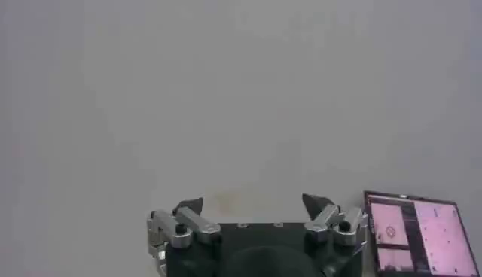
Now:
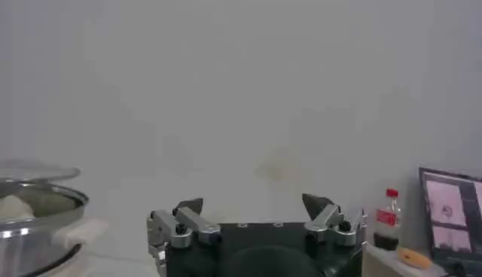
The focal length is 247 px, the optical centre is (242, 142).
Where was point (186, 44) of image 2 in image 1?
[131, 79]
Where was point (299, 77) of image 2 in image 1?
[245, 108]
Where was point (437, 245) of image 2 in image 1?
[382, 267]
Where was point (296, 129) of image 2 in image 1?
[244, 160]
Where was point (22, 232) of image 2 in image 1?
out of view
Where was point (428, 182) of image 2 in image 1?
[372, 205]
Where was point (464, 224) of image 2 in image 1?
[406, 244]
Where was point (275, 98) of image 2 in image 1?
[222, 129]
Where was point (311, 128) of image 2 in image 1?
[259, 157]
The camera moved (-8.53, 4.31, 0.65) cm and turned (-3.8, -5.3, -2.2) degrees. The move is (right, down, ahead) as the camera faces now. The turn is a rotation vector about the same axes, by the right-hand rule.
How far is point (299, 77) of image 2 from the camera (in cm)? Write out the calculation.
Match in image 1: (245, 108)
Lens distortion: small
Without the rotation = (245, 108) rotated by (3.8, 5.3, 2.2) degrees = (270, 91)
Parallax in x = 270 - 299 = -29 px
Pixels from centre = 270 - 242 = 28 px
Depth = (focal length * move right - pixels from centre * move ahead) / parallax = (247 * (-8.53) - 28 * 0.65) / (-29) = (-2106.91 - 18.2) / (-29) = -2125.11 / (-29) = 73.3 cm
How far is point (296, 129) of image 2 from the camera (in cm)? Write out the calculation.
Match in image 1: (244, 160)
Lens distortion: small
Without the rotation = (244, 160) rotated by (3.8, 5.3, 2.2) degrees = (267, 144)
Parallax in x = 267 - 296 = -29 px
Pixels from centre = 267 - 242 = 25 px
Depth = (focal length * move right - pixels from centre * move ahead) / parallax = (247 * (-8.53) - 25 * 0.65) / (-29) = (-2106.91 - 16.25) / (-29) = -2123.16 / (-29) = 73.2 cm
